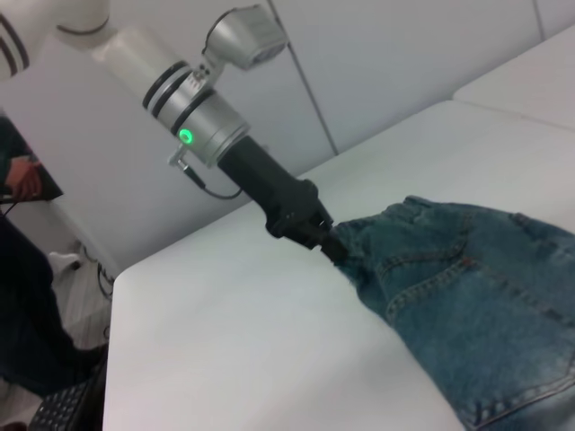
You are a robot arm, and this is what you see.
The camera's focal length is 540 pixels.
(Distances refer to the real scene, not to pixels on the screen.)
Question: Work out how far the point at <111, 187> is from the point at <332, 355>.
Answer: 18.5 inches.

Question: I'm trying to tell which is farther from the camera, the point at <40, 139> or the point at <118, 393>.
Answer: The point at <40, 139>.

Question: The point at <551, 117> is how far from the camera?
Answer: 26.3 inches.

